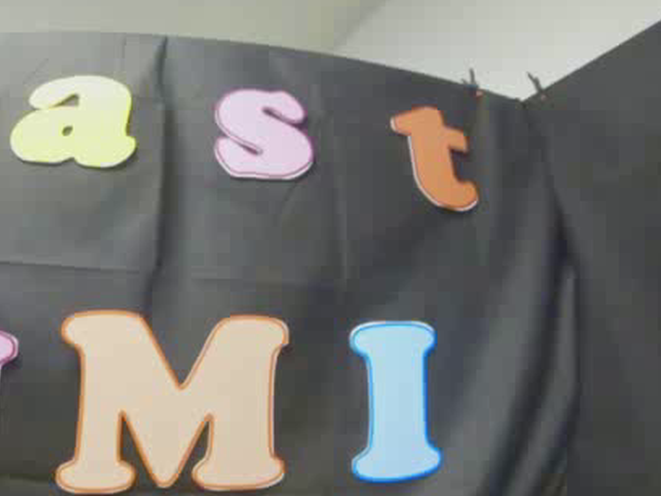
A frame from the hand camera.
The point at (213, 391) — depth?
Roughly 28.8 inches
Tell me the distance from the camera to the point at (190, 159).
Roughly 36.8 inches
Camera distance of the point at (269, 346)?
Roughly 31.5 inches
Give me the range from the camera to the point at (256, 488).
Roughly 27.3 inches
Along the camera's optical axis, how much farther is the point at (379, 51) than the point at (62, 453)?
Roughly 71.2 inches
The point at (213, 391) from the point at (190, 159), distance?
Roughly 18.8 inches
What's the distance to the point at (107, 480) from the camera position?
Roughly 24.2 inches
